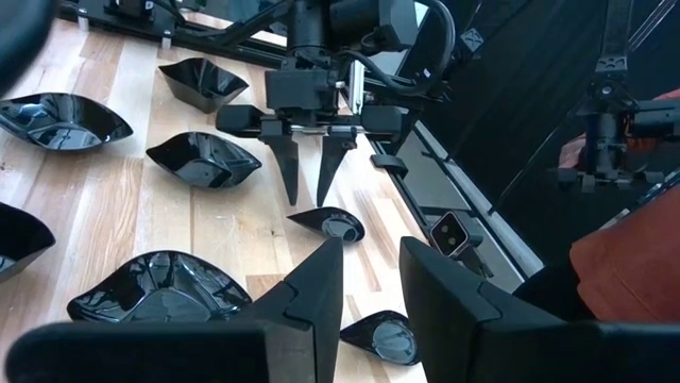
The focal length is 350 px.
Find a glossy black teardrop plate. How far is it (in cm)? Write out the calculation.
Position in the image: (206, 160)
Edges: (164, 143), (245, 178)
Apparent size = sqrt((245 - 164)^2 + (178 - 143)^2) = 88 px
Physical size ≈ 8.8 cm
Depth = focal length * physical size / apparent size = 350 * 8.8 / 88 = 35.0 cm
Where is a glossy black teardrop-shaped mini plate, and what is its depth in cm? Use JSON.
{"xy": [60, 121], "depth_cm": 32.9}
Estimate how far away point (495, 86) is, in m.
2.237
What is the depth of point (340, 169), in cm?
48.1
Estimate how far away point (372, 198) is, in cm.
46.0
